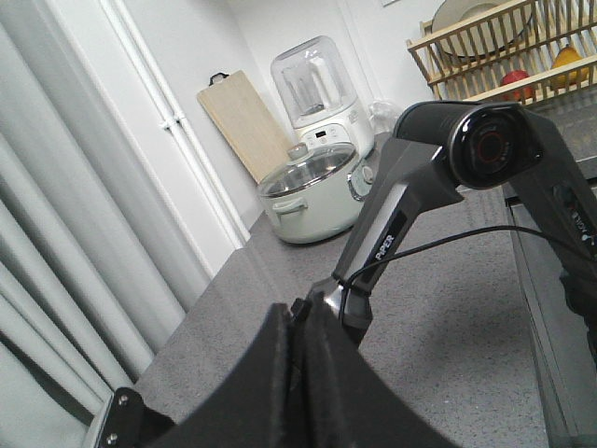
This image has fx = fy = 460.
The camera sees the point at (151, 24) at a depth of 107.7 cm.
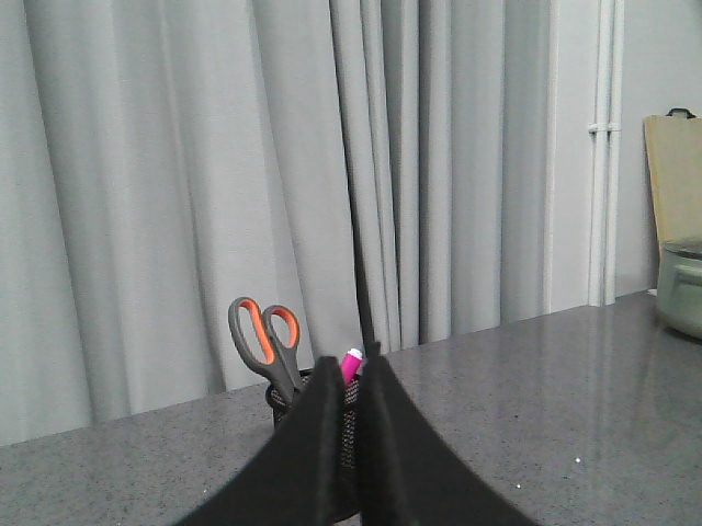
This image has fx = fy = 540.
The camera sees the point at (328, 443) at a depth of 7.9 cm.
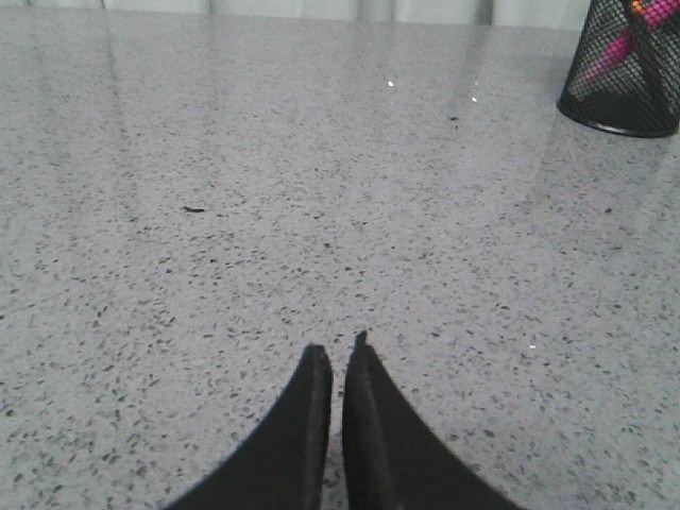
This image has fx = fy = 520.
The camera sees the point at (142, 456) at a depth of 14.5 cm.
